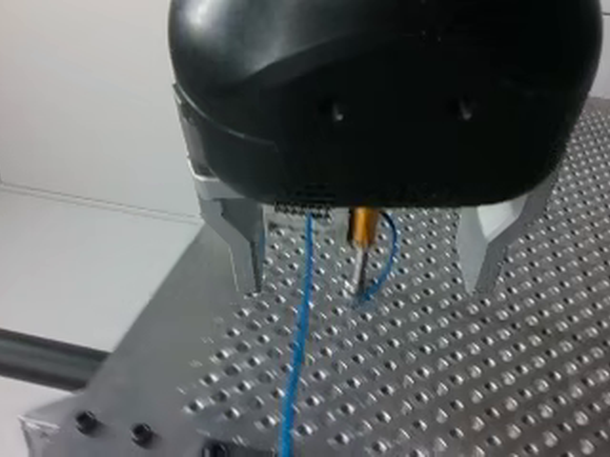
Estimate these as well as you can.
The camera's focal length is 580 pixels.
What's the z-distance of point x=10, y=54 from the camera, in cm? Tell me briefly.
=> Relative to the camera, point x=10, y=54 sits at a depth of 149.4cm.
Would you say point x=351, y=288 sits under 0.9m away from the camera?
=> yes
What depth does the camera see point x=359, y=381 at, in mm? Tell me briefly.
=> The estimated depth of point x=359, y=381 from the camera is 338mm.
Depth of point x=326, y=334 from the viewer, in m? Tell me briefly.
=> Along the camera's viewing axis, point x=326, y=334 is 0.368m out.
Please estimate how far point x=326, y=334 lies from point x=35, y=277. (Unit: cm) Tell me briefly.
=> As the crow flies, point x=326, y=334 to point x=35, y=277 is 126.0cm.
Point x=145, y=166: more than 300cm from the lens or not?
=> no
